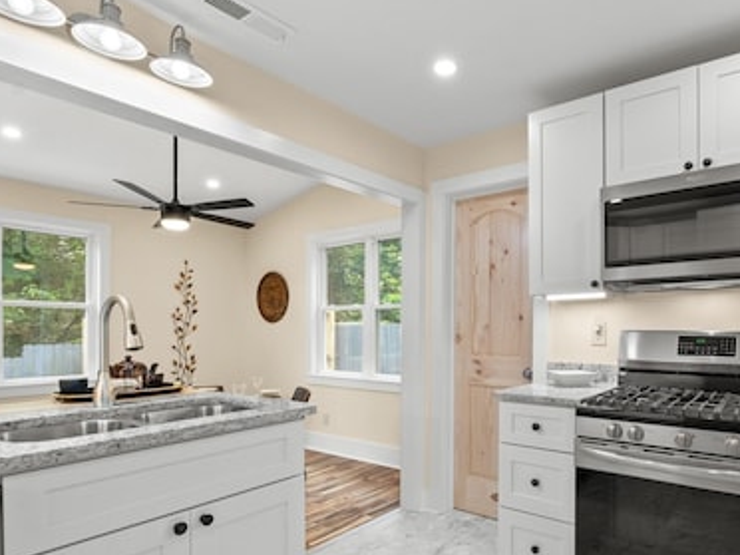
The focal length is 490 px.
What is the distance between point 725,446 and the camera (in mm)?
1516

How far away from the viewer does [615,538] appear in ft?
5.83

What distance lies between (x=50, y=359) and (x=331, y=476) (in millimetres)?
3025

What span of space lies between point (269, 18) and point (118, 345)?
168 inches

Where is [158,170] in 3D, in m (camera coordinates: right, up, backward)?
(-1.88, 0.97, -5.10)

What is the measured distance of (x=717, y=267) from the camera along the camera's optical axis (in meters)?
1.89

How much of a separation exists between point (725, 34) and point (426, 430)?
9.43ft

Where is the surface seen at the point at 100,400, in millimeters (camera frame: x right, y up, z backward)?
(-995, -486, -2054)

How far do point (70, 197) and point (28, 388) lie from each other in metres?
1.86

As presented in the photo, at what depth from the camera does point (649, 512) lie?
1684 mm

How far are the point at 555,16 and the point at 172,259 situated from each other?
4.91 m

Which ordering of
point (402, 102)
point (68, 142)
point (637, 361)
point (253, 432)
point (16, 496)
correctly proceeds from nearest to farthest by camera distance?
point (16, 496), point (253, 432), point (637, 361), point (402, 102), point (68, 142)

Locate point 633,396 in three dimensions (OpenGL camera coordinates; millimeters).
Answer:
(1206, -543, -2017)

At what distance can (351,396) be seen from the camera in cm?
508

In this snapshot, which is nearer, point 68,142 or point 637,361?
point 637,361

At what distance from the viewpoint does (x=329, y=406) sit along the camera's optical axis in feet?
17.3

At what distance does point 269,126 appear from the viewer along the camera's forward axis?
2.78 meters

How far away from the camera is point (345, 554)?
2806 millimetres

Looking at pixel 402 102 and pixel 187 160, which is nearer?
pixel 402 102

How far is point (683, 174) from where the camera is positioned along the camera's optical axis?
2.05 m

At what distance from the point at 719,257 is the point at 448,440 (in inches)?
85.1

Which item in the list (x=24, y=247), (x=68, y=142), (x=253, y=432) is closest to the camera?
(x=253, y=432)

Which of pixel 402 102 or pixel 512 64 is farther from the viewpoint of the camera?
pixel 402 102
